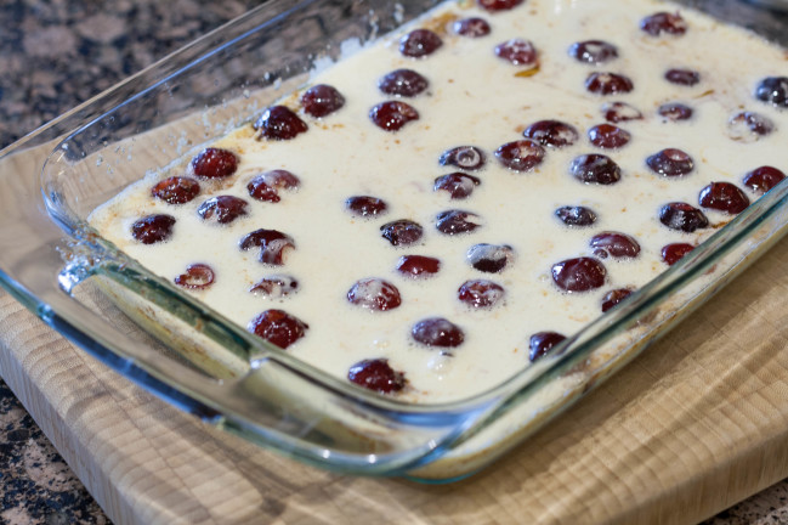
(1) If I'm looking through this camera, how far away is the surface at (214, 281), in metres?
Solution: 0.685 metres
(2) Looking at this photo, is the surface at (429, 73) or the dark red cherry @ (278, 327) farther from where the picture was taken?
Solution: The surface at (429, 73)
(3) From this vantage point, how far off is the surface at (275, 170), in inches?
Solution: 29.1 inches
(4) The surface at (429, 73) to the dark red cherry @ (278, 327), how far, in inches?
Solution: 8.5 inches
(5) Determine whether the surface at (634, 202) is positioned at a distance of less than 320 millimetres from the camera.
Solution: Nope
